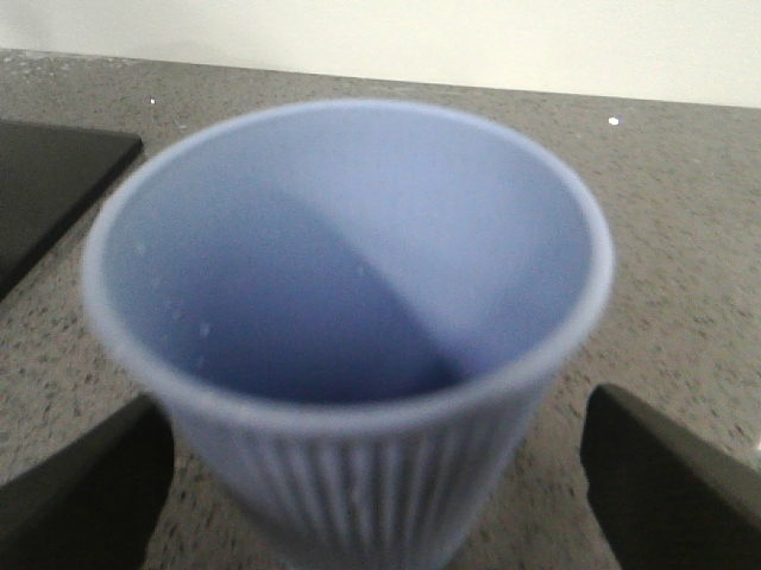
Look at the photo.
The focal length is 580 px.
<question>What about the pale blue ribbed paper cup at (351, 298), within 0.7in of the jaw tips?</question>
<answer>no</answer>
